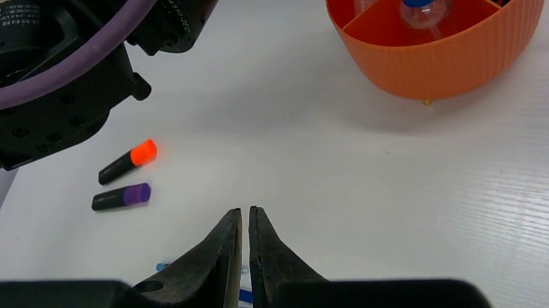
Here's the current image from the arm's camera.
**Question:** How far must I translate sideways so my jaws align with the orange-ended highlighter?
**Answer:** left by 150 mm

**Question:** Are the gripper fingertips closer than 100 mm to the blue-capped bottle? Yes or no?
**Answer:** no

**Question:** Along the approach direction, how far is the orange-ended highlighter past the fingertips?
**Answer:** ~244 mm

